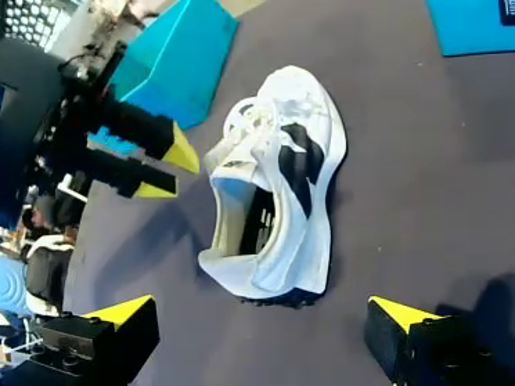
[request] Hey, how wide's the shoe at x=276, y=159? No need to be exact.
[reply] Approximately 0.12 m.
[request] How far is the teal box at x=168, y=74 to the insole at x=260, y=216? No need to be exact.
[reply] That's roughly 0.32 m.
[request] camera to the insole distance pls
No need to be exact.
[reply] Roughly 0.31 m from the viewpoint.
